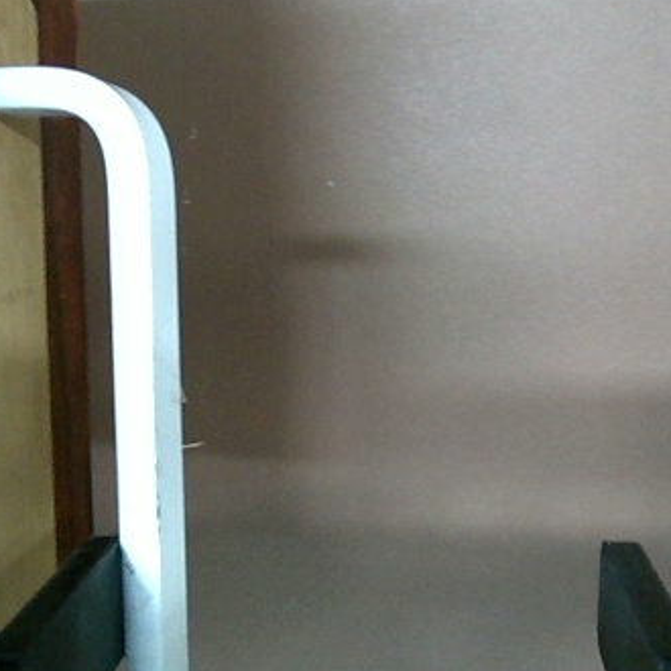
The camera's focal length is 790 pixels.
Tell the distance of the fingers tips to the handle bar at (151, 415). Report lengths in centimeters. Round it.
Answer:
The gap between the jaw tips and the handle bar at (151, 415) is about 6 centimeters.
